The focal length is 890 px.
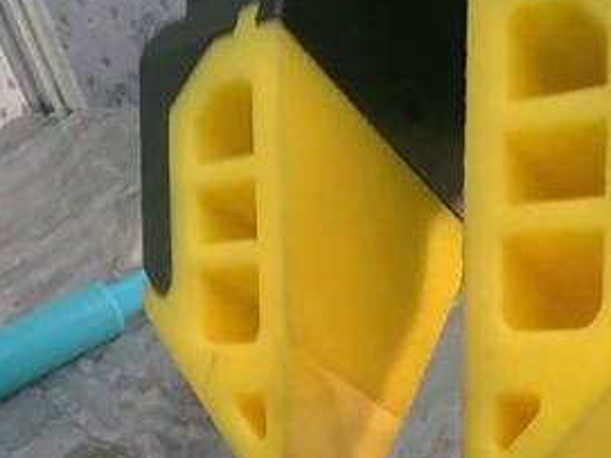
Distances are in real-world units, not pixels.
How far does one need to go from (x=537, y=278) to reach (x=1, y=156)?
744 mm

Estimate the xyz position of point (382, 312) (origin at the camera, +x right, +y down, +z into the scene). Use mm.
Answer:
(11, 12, 123)

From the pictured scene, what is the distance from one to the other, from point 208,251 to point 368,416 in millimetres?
31

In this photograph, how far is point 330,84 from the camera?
12.0 centimetres

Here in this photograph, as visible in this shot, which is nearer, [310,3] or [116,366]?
[310,3]

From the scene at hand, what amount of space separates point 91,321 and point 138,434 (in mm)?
83

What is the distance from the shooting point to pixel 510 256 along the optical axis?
0.293ft

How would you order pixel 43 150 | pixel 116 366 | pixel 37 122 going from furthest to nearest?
1. pixel 37 122
2. pixel 43 150
3. pixel 116 366

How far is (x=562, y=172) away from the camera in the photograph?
92 millimetres

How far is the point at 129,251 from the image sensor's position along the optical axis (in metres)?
0.57

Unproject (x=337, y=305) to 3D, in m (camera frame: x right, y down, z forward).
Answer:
(0.004, 0.010, 0.114)

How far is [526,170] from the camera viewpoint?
92 millimetres

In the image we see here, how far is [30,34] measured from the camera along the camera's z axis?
88.8 cm

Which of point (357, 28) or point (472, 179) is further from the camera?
point (357, 28)

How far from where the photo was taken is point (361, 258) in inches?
4.74

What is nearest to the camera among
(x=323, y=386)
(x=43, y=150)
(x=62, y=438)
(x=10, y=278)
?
(x=323, y=386)

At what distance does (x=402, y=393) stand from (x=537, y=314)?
37 millimetres

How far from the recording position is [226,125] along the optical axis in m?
0.12

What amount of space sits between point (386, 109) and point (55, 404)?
36.7 centimetres

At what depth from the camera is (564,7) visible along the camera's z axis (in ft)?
0.29

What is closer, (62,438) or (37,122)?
(62,438)

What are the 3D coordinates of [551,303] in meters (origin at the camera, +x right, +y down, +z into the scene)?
(0.026, 0.008, 0.094)

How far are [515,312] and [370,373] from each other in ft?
0.11
